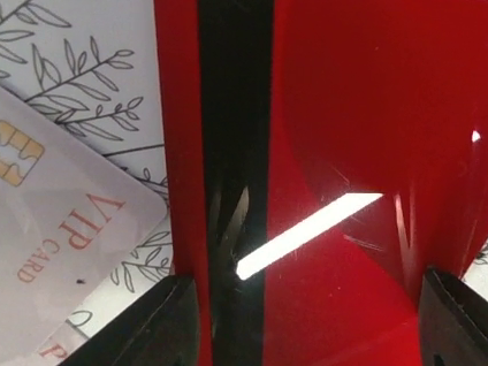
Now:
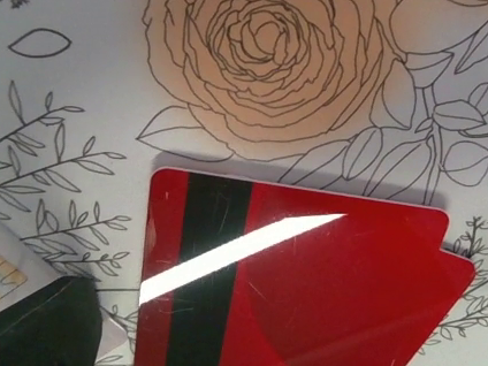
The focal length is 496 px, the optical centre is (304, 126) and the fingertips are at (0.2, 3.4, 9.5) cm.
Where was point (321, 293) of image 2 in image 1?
[382, 124]
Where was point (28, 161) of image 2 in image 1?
out of view
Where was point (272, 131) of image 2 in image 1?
out of view
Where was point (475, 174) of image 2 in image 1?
out of view
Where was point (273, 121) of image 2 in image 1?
out of view
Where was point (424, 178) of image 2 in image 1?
out of view
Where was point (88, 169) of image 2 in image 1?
out of view
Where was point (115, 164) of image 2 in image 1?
out of view
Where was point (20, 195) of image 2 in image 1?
[10, 43]
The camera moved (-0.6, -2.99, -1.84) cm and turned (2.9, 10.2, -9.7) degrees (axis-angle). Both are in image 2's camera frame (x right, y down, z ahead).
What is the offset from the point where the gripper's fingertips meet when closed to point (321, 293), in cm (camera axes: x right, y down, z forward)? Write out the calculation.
In image 1: (382, 124)
Lens distortion: small
With the camera's turn undone = (382, 124) rotated by (-2.9, -10.2, 9.7) degrees = (291, 155)
Disparity in y = 155 - 293 = -138 px
Pixels from centre = 155 - 126 = 29 px
Depth = (focal length × move down - pixels from centre × move ahead) / disparity = (496 × (-2.99) - 29 × (-1.84)) / (-138) = (-1483.04 - (-53.36)) / (-138) = -1429.68 / (-138) = 10.4 cm
Right of the camera = (x - centre x) × depth / focal length = (321 - 304) × 10.4 / 496 = 0.4 cm
Down from the camera = (y - centre y) × depth / focal length = (293 - 126) × 10.4 / 496 = 3.5 cm
Offset = (right, down, depth) - fingertips = (0.4, 3.5, 10.4) - (0.2, 3.4, 9.5) = (0.2, 0.1, 0.9) cm
If I closed now, would that point be between the fingertips? maybe
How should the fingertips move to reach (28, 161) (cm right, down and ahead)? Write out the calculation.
In image 1: out of view, so can't triangulate
Estimated depth ≈ 8.3 cm
Right of the camera = (x - centre x) × depth / focal length = (28 - 304) × 8.3 / 496 = -4.6 cm
Down from the camera = (y - centre y) × depth / focal length = (161 - 126) × 8.3 / 496 = 0.6 cm
Offset = (right, down, depth) - fingertips = (-4.6, 0.6, 8.3) - (0.2, 3.4, 9.5) = (-4.8, -2.8, -1.2) cm
If I closed now, would that point be between the fingertips? no
